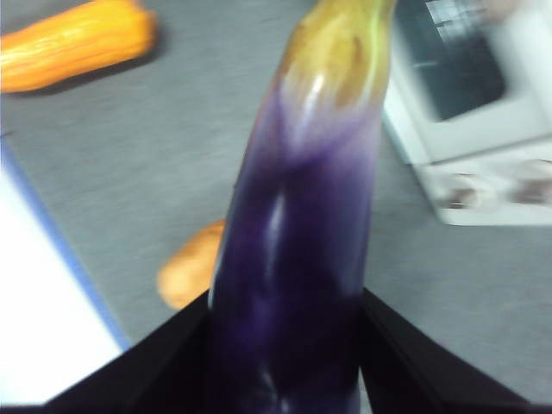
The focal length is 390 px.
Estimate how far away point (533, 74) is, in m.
0.237
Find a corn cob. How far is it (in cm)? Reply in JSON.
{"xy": [78, 44], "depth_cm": 29.7}
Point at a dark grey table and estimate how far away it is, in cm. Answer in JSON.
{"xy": [156, 147], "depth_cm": 34.3}
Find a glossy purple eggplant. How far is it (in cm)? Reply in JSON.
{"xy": [293, 242], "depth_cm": 8.0}
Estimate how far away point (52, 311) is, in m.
0.316
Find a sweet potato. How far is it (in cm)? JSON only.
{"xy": [191, 268], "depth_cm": 29.9}
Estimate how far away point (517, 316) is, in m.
0.441
